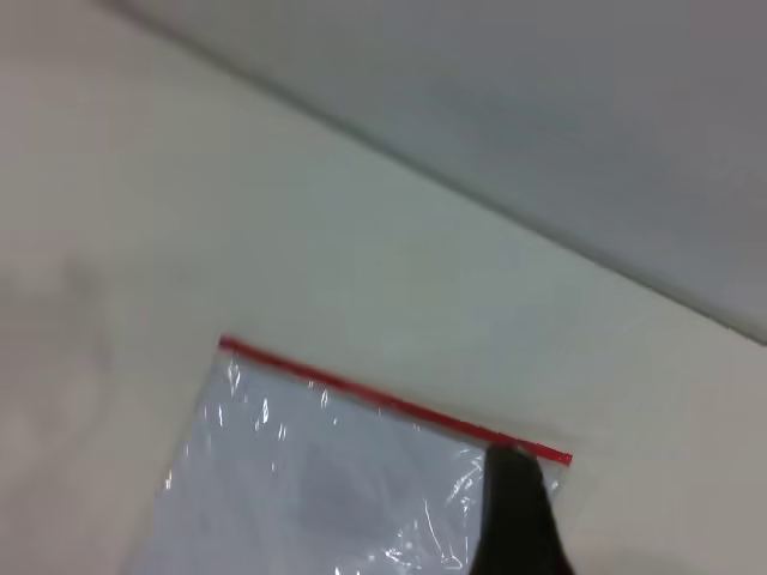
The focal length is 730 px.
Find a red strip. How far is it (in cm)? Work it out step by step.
Location: (228, 342)
Edge pixels: (219, 341), (569, 462)
Span in the image = sqrt((569 - 219)^2 + (462 - 341)^2) = 370 px
Actual span ≈ 32.1 cm
Distance from the camera = focal length * actual span / span in the image = 730 * 32.1 / 370 = 63.3 cm
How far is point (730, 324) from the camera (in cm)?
61.9
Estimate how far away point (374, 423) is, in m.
0.621
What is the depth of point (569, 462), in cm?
58.7
